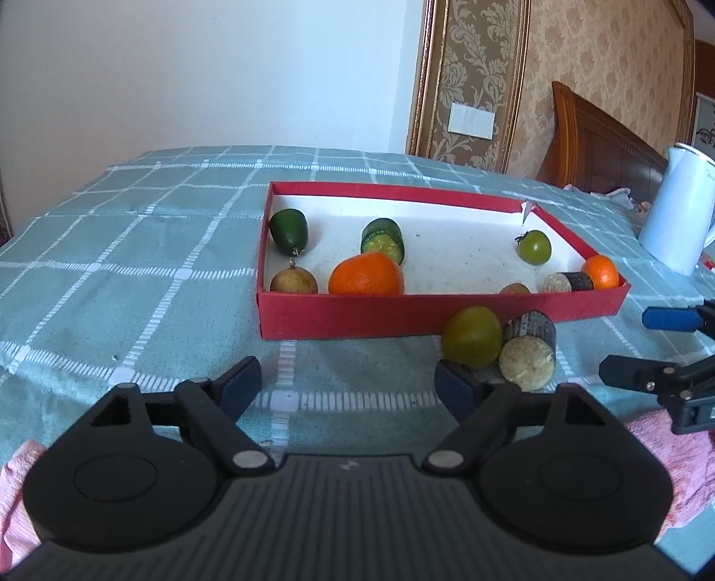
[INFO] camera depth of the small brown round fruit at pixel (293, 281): 189mm
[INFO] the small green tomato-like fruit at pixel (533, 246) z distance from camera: 287mm
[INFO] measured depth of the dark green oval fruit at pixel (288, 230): 250mm
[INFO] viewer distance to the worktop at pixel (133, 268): 227mm
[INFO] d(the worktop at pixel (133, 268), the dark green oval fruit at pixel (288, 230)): 131mm
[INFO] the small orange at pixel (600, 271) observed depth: 232mm
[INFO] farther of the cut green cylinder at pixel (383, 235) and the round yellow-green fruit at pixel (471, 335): the cut green cylinder
